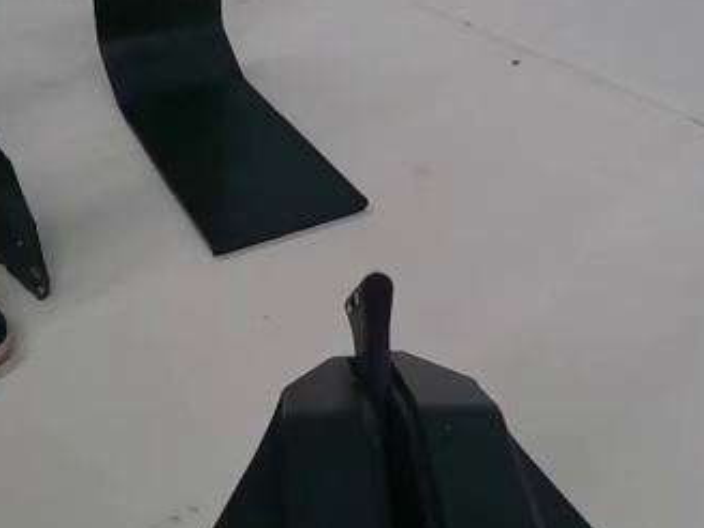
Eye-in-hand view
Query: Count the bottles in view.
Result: None
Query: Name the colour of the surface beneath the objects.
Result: Off-white
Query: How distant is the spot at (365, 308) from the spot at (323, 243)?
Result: About 16.7 cm.
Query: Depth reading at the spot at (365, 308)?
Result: About 9.6 cm.
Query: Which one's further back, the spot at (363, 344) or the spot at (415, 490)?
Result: The spot at (363, 344).
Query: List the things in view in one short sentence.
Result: A bent dark flat panel, a dark gripper at the bottom, and part of a dark object at the left edge are seen on a pale surface.
